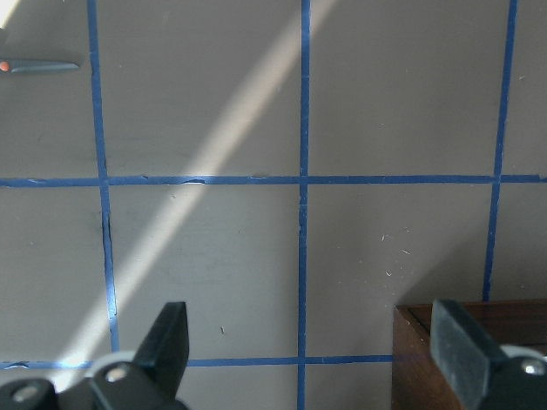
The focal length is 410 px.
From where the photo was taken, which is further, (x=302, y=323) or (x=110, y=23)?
(x=302, y=323)

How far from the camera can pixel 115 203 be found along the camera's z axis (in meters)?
0.488

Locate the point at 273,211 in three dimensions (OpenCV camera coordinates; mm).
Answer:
(0, 8, 496)

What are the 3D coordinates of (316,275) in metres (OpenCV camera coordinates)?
(0.054, 0.089, 0.511)

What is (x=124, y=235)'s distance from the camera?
0.495 meters

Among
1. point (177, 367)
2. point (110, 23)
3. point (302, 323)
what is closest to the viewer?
point (177, 367)

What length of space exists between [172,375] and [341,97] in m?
0.415

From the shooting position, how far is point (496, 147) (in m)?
0.490

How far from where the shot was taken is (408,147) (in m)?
0.487

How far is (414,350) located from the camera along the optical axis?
1.474 feet

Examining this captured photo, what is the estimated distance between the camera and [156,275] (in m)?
0.505

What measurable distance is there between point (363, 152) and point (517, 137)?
0.190m

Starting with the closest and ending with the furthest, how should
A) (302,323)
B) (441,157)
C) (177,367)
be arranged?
(177,367) → (441,157) → (302,323)

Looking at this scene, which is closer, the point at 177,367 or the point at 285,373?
the point at 177,367

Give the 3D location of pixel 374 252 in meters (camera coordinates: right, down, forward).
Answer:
(0.127, 0.059, 0.508)

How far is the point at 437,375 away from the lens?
0.392 m

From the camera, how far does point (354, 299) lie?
1.699 feet

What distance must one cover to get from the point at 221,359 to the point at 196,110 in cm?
31.4

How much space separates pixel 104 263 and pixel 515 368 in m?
0.485

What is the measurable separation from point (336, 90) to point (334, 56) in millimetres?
38

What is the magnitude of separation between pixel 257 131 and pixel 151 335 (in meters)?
0.385

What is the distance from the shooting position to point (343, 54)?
1.530 feet

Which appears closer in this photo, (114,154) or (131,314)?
(114,154)
